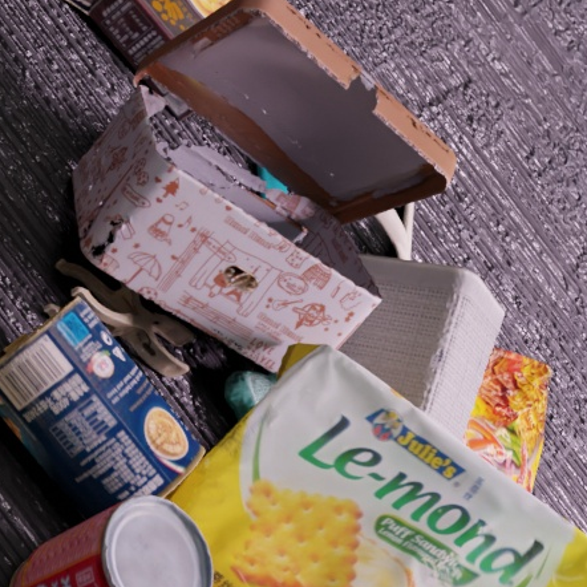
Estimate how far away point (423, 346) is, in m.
0.75
